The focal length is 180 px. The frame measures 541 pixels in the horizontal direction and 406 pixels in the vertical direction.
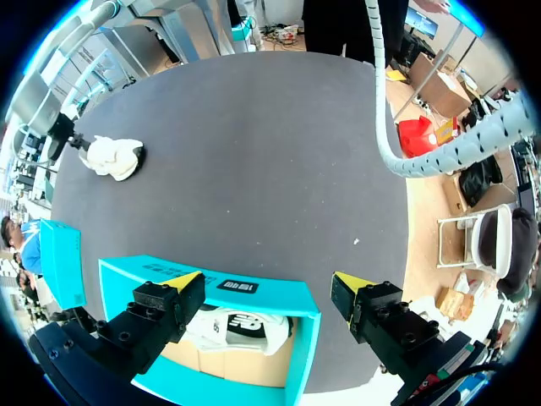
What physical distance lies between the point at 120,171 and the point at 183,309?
46.9 cm

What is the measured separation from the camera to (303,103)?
367 mm

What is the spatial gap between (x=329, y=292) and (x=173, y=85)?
0.71 metres

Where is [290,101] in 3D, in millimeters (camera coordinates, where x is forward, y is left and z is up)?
(371, -51, 250)

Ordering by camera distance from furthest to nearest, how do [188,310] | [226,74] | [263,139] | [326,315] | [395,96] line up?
[395,96] → [226,74] → [263,139] → [326,315] → [188,310]

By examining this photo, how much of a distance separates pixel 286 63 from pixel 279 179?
0.37m

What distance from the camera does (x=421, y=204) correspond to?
39.38 inches

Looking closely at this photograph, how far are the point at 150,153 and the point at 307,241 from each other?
438 mm

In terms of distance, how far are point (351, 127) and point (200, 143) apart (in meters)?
0.35

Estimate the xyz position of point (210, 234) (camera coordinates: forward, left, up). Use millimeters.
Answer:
(336, 116, -54)

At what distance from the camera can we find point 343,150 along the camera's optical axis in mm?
342

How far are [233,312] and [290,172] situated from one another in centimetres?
26.8

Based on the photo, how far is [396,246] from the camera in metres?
0.30

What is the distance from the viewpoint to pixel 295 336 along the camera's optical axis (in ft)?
0.94

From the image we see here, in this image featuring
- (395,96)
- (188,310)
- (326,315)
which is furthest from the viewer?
(395,96)

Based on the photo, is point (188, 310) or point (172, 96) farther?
point (172, 96)

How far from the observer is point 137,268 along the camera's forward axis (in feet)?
0.75

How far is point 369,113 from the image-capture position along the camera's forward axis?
35.3 cm

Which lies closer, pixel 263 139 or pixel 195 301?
pixel 195 301

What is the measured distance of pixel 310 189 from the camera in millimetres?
335

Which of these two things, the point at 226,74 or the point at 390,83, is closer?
the point at 226,74

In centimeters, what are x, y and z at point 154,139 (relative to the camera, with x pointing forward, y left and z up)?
(38.9, 31.2, 18.5)

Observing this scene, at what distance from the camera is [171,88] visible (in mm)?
420
